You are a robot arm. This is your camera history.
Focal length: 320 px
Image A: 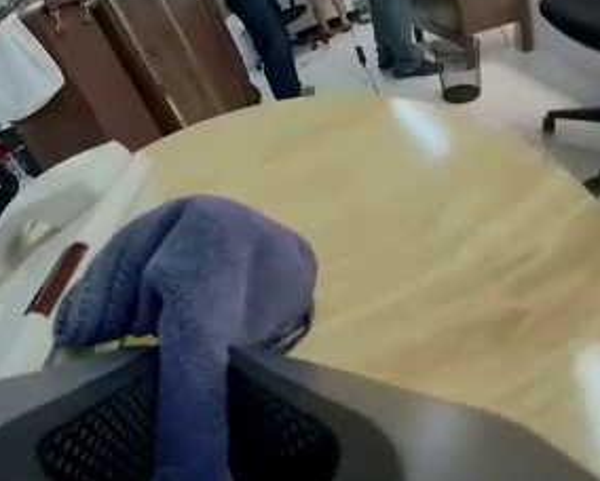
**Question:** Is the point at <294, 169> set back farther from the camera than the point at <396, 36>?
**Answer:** No

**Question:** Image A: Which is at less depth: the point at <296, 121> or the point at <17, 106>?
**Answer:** The point at <296, 121>

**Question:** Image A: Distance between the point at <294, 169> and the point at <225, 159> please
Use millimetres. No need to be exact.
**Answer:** 86 mm

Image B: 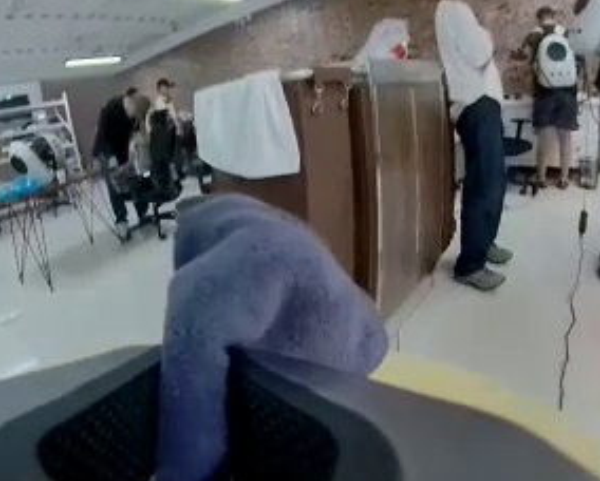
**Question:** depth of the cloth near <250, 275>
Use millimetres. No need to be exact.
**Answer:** 98 mm

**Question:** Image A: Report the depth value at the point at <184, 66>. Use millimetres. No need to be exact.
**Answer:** 1035 mm

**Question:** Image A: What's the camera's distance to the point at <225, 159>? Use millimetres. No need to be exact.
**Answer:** 289 mm

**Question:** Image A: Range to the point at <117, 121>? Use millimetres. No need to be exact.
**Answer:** 731 mm

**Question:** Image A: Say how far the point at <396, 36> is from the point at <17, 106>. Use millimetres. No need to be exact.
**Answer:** 1916 mm

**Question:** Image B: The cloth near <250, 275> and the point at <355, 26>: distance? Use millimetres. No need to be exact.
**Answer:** 4280 mm

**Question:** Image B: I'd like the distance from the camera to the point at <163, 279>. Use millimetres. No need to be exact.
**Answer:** 2029 mm

